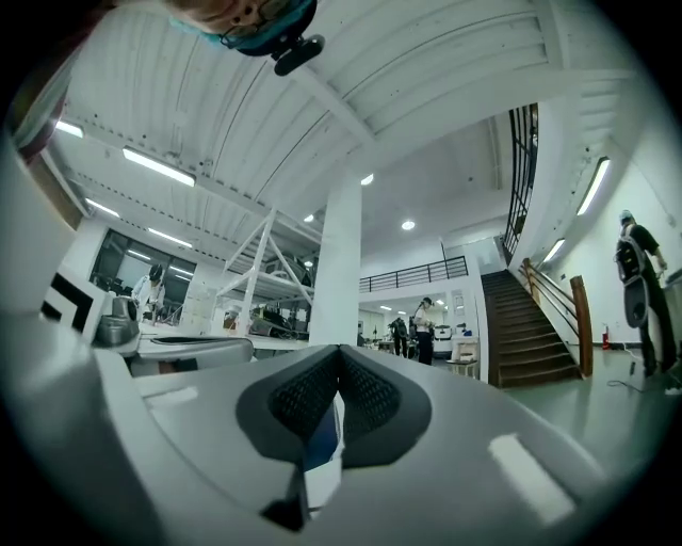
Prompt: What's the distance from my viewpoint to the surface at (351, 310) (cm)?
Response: Depth: 106.4 centimeters.

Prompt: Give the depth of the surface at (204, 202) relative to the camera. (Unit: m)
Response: The depth is 2.233 meters.

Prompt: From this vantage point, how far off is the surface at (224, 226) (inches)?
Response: Around 116.2 inches.

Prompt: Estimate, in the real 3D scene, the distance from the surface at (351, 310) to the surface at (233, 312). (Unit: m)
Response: Around 1.406 meters, point to point.

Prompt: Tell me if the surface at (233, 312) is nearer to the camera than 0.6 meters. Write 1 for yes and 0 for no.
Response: 0

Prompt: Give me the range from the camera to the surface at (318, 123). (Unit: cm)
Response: Somewhere near 124.5 centimeters.

